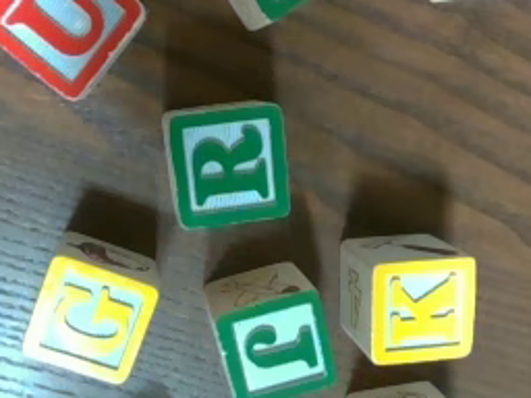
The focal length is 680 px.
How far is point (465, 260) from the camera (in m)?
0.187
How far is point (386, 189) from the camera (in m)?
0.212
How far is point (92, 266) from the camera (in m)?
0.177
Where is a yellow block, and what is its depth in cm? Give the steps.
Position in the image: (422, 314)
Edges: (372, 310), (473, 310)
Size in pixels = 473 - 372 = 101 px
Actual size: about 3.0 cm
Depth = focal length * actual size / size in pixels = 680 * 3.0 / 101 = 20.2 cm
